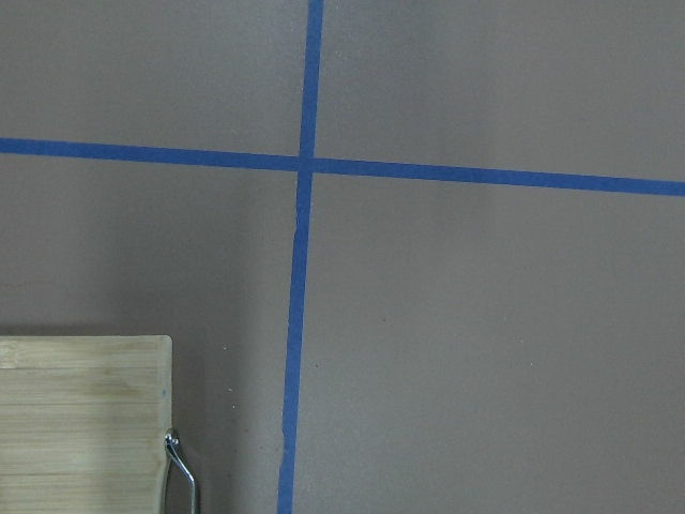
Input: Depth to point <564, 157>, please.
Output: 13.5 inches
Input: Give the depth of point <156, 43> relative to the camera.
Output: 13.0 inches
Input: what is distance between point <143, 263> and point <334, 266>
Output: 5.0 inches
